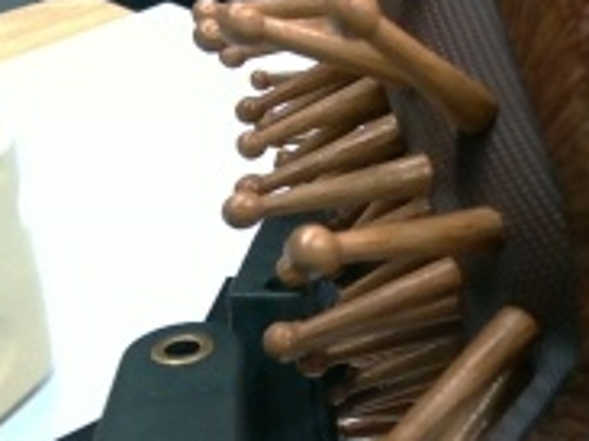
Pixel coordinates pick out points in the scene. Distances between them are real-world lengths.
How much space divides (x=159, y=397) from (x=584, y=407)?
42mm

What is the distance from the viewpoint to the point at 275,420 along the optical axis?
9.2 cm

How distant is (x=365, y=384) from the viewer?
0.300ft

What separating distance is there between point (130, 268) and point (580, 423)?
30.2 cm

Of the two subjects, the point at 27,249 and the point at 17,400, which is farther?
the point at 17,400

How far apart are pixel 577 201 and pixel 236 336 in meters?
0.045

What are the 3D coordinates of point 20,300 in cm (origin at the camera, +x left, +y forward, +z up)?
(9.0, 24.9, -2.8)

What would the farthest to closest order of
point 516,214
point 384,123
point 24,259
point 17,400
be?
point 17,400, point 24,259, point 384,123, point 516,214

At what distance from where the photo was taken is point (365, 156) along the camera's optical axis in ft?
0.293

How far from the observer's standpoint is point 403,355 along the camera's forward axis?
8.8 cm

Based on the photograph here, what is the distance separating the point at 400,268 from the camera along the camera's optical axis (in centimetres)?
8.0

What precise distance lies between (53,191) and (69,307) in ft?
0.298

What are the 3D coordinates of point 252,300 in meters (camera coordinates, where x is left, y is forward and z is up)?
(0.005, 0.087, -0.010)

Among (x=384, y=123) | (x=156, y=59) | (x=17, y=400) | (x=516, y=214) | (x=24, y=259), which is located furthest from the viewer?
(x=156, y=59)

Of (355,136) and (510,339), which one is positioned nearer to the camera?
(510,339)

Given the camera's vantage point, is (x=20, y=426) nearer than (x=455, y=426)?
No

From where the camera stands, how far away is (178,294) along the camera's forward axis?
33.2 cm

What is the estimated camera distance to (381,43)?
0.225ft

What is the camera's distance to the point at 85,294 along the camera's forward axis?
32.9 centimetres

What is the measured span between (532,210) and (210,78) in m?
0.452

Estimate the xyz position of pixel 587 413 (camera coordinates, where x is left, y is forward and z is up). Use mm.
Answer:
(-26, 57, -17)

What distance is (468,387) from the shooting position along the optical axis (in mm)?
68

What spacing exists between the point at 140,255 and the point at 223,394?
0.286 metres
